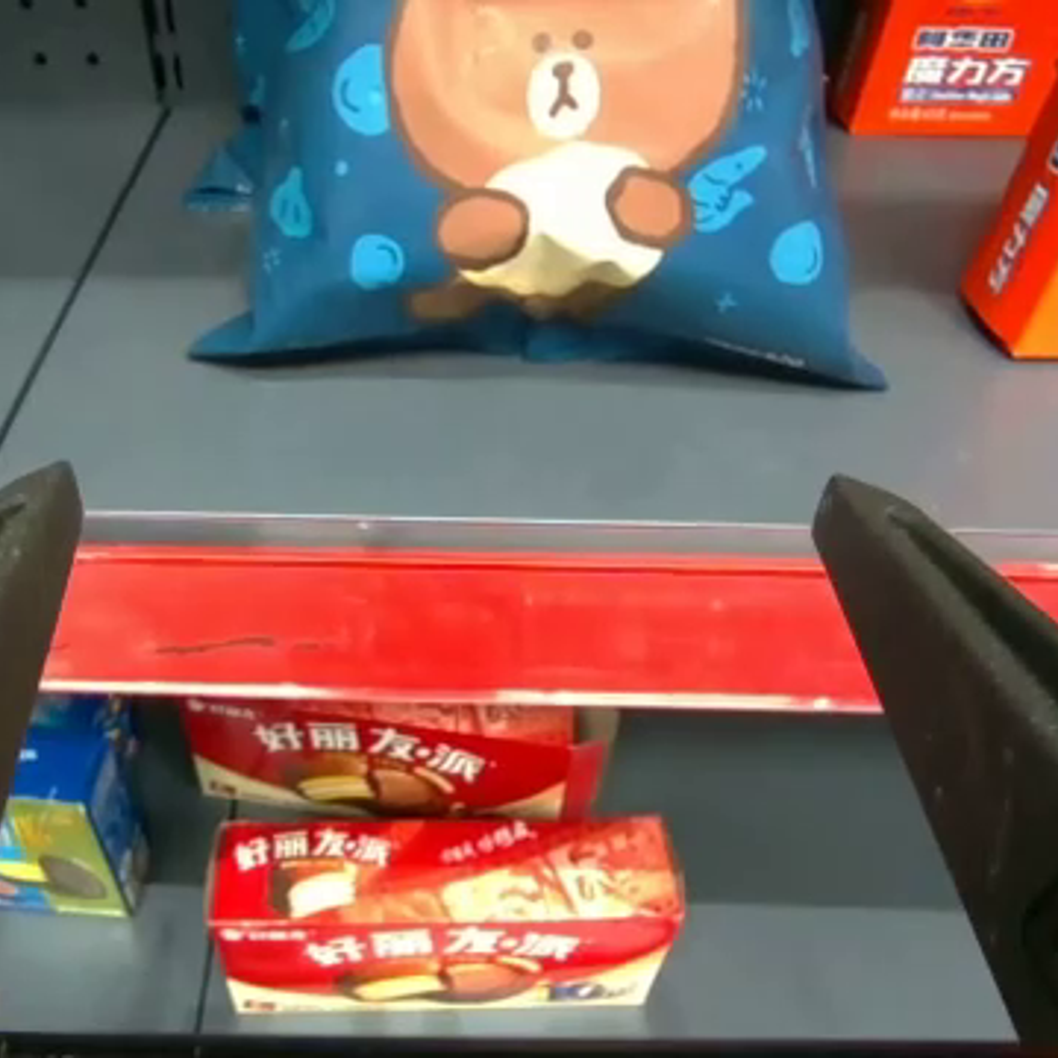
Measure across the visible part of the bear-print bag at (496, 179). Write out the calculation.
Real span ~ 15.2 cm
Endpoints: (258, 170), (834, 194)
Span in pixels = sqrt((834 - 258)**2 + (194 - 170)**2) = 576 px
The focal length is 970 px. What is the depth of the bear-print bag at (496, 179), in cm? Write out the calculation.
Depth = focal length * real span / span in pixels = 970 * 15.2 / 576 = 25.6 cm
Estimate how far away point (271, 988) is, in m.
0.51
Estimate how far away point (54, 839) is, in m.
0.53
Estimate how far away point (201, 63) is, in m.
0.45
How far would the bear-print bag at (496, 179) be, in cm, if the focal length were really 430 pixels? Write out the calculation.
Depth = focal length * real span / span in pixels = 430 * 15.2 / 576 = 11.3 cm
